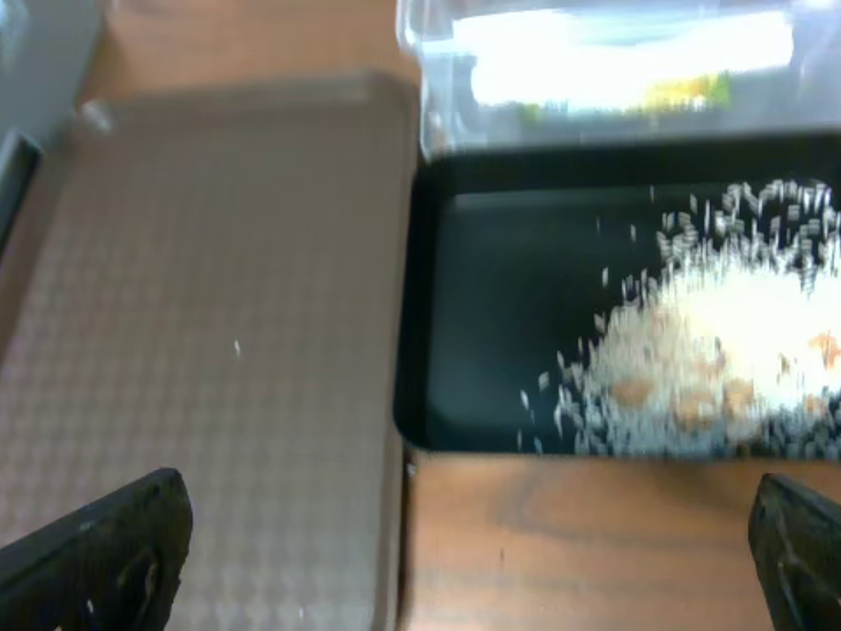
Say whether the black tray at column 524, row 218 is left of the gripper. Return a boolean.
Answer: False
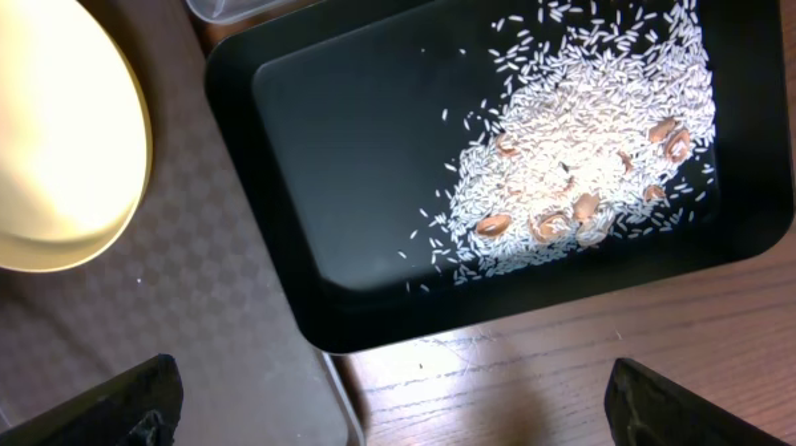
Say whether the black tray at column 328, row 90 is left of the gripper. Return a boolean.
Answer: True
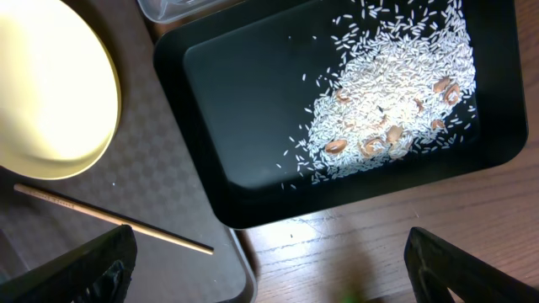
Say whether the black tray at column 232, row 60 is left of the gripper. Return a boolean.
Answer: True
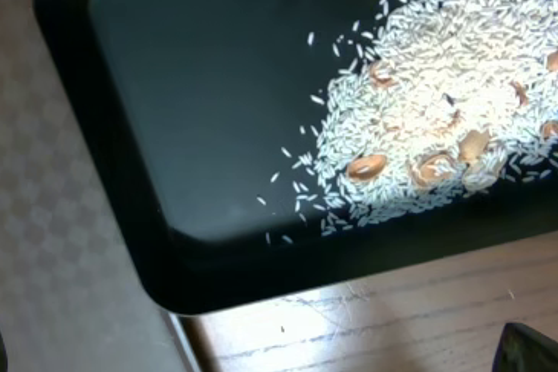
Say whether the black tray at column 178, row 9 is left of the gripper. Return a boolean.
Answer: True
